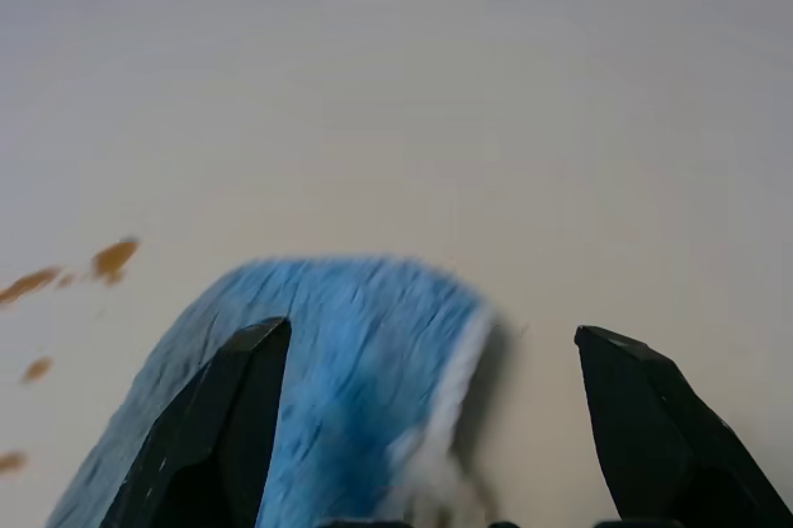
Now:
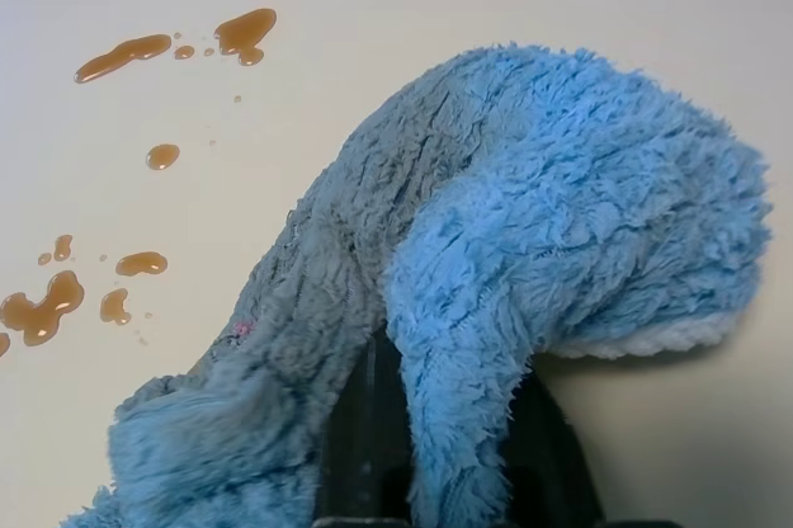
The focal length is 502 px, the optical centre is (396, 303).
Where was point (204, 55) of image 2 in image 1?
[80, 281]
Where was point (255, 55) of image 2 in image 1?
[119, 276]
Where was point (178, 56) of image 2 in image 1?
[60, 284]
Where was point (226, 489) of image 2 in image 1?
out of view
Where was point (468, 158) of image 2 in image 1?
hidden
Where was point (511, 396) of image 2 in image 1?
on the gripper
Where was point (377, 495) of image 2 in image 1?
on the gripper
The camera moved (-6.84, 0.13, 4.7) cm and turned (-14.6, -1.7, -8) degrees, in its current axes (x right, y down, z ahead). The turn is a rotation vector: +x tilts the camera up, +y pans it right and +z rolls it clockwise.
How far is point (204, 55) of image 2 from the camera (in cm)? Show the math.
Match in image 1: (80, 281)
Lens distortion: small
With the camera's turn undone = (80, 281) rotated by (14.6, 1.7, 8) degrees = (99, 105)
Parallax in x = 99 − 204 = -105 px
Pixels from centre = 99 − 396 = -297 px
Depth = (focal length × move right − pixels from centre × move ahead) / parallax = (502 × (-6.84) − (-297) × 4.7) / (-105) = (-3433.68 − (-1395.9)) / (-105) = -2037.78 / (-105) = 19.4 cm
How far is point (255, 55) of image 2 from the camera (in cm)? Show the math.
Match in image 1: (119, 276)
Lens distortion: small
With the camera's turn undone = (119, 276) rotated by (14.6, 1.7, 8) degrees = (139, 105)
Parallax in x = 139 − 255 = -116 px
Pixels from centre = 139 − 396 = -257 px
Depth = (focal length × move right − pixels from centre × move ahead) / parallax = (502 × (-6.84) − (-257) × 4.7) / (-116) = (-3433.68 − (-1207.9)) / (-116) = -2225.78 / (-116) = 19.2 cm
